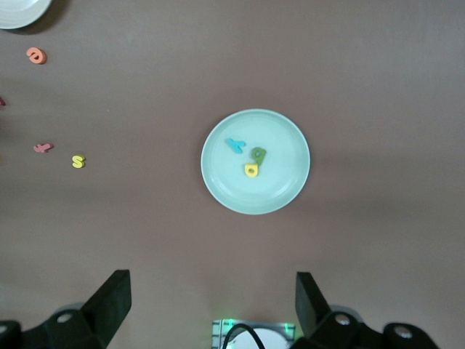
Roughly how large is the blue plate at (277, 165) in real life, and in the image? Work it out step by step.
Real size ≈ 19.7 cm
Edge pixels: (200, 161), (309, 161)
Apparent size = 309 − 200 = 109 px
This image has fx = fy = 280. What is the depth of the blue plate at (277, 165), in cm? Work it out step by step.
Distance = focal length × real size ÷ apparent size = 280 × 19.7 ÷ 109 = 50.6 cm
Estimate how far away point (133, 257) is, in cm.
61.0
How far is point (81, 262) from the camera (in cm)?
61.9
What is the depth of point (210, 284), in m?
0.626
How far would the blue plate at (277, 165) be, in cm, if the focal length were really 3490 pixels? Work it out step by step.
Distance = focal length × real size ÷ apparent size = 3490 × 19.7 ÷ 109 = 630.8 cm
